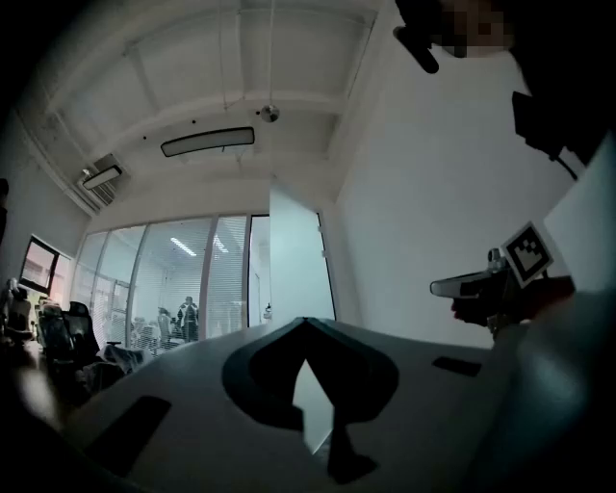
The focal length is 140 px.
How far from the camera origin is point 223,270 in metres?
1.438

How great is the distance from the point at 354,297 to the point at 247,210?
1662 millimetres

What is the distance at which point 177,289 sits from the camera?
49.54 inches

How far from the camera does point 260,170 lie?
211.7 centimetres

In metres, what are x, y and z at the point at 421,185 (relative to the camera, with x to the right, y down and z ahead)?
(0.635, -0.344, 0.661)

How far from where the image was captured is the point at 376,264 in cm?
114.6

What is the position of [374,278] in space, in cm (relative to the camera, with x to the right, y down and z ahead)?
(57.2, 28.0, 116.7)

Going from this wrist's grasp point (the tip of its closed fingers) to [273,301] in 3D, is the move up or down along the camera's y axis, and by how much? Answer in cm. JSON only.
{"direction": "down", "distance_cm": 25.8}

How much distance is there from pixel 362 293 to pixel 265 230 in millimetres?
1307

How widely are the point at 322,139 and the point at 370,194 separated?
1.855m

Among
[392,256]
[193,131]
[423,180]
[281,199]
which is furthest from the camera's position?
[193,131]

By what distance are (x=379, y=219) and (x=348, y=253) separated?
0.651 meters

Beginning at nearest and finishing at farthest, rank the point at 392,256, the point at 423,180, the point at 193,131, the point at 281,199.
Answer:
the point at 423,180 < the point at 392,256 < the point at 281,199 < the point at 193,131

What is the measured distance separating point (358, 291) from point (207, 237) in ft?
6.087

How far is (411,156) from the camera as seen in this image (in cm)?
68.4

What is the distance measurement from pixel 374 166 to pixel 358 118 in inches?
47.09

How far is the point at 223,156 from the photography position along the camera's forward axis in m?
2.215

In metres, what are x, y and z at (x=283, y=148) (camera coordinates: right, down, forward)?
(-0.454, -1.786, 2.340)

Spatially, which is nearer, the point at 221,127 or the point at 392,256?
the point at 392,256

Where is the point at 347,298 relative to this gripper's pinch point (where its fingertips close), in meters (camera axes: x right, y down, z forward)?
(0.413, 0.509, 1.354)

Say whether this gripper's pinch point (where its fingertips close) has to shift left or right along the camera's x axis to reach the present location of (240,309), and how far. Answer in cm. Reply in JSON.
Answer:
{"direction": "left", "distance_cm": 68.8}

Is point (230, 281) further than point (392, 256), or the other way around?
point (230, 281)

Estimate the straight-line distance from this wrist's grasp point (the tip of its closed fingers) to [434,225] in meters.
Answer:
0.830

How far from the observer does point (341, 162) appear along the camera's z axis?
212.9 cm

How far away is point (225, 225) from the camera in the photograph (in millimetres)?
1660

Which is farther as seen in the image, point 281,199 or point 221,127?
point 221,127

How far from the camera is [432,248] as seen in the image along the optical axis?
0.627m
